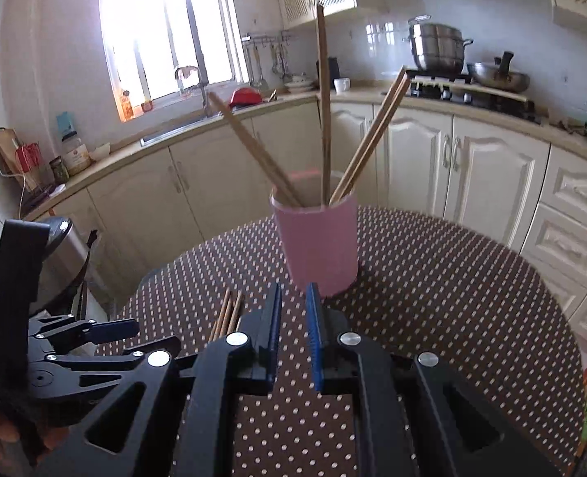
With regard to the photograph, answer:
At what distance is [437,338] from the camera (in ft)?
0.642

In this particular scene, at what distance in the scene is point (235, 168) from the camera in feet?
3.976

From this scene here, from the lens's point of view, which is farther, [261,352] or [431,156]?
[431,156]

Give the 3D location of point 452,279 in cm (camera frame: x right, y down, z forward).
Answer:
(17.7, 4.8, 24.2)

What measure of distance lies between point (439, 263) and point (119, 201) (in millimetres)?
1173

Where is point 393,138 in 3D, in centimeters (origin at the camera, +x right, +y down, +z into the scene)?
(45.9, -45.5, 103.6)

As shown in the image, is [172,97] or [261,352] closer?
[261,352]

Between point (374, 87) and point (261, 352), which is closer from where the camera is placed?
point (261, 352)

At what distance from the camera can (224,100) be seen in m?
1.538

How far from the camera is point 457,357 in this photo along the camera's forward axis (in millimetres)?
174

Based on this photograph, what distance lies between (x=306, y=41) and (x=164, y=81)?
115.2 centimetres

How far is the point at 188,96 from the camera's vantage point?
54.13 inches

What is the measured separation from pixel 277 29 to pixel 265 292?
200.6 cm

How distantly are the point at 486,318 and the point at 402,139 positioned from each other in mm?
999

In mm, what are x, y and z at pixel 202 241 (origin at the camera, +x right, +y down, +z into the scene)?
(-477, 18, 1278)

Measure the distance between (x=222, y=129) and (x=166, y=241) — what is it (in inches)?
23.94

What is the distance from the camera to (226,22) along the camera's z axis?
4.243 feet

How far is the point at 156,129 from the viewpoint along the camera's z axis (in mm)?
1338

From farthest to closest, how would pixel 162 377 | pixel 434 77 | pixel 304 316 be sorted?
pixel 434 77
pixel 304 316
pixel 162 377

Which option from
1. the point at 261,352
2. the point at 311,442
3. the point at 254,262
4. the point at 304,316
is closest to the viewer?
the point at 261,352

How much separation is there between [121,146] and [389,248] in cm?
161.5

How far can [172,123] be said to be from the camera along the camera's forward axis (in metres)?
1.383

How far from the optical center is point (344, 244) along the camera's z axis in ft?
0.774
